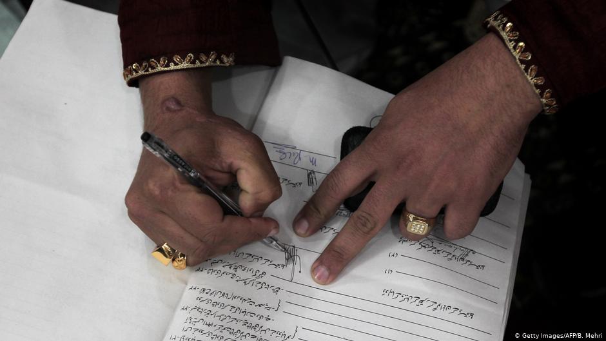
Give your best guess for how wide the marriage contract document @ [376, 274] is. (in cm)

22.8cm

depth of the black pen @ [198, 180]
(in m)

0.522m

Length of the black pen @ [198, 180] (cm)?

12.2cm

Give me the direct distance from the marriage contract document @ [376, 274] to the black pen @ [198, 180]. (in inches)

6.0in

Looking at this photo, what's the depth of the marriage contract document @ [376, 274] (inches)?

22.6in

